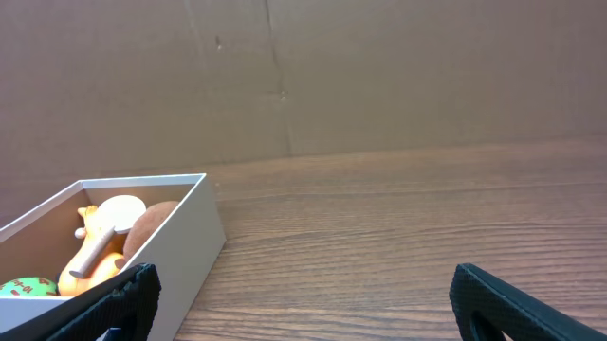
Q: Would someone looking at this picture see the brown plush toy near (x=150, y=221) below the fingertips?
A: no
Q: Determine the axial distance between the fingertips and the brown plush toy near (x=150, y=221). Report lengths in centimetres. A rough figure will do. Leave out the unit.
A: 19
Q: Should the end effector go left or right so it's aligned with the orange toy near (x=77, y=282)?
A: left
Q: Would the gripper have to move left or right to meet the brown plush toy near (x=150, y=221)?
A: left
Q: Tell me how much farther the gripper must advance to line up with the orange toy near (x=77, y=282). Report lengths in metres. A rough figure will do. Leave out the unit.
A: 0.16
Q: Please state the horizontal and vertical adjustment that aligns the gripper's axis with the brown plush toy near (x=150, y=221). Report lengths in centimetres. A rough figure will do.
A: left by 16 and down by 11
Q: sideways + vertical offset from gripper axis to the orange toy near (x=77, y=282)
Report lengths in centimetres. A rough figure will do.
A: left by 22 and down by 16
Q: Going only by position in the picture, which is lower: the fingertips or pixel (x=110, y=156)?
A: the fingertips
